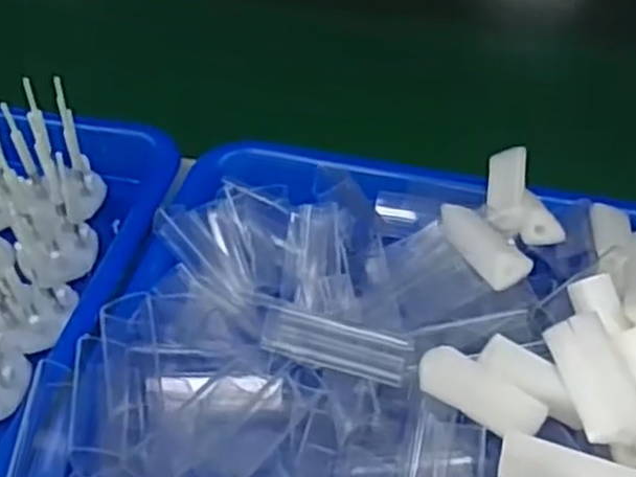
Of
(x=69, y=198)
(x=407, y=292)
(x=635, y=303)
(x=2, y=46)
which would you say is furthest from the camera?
(x=2, y=46)

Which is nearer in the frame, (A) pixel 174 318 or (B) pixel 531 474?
(B) pixel 531 474

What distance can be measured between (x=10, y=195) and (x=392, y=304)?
0.201 meters

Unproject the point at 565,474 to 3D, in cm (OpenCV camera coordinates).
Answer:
(8.1, 7.7, 26.3)

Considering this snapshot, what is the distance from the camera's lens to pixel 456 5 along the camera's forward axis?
2.095 metres

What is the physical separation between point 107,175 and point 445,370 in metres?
0.236

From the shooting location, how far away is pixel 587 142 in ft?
5.698

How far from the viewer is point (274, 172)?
0.407 meters

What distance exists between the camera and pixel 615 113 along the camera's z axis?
174.9 cm

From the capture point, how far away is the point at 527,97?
5.959 feet

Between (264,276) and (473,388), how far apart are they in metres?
0.128

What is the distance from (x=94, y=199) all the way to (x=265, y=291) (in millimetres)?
116

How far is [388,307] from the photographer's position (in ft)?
1.105

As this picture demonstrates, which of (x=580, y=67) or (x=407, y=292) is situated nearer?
(x=407, y=292)

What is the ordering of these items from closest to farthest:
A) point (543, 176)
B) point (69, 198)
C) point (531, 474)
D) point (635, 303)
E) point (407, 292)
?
1. point (531, 474)
2. point (635, 303)
3. point (407, 292)
4. point (69, 198)
5. point (543, 176)

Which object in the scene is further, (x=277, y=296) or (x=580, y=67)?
(x=580, y=67)

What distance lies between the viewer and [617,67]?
182.5 cm

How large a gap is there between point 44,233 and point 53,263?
0.022m

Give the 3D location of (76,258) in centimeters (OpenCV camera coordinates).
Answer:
(-11.8, 1.0, 39.5)

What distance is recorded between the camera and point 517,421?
0.917ft

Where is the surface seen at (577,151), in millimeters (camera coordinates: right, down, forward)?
(561, -188, 1730)

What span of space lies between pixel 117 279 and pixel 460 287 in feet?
0.511

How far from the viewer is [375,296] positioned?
0.340 meters
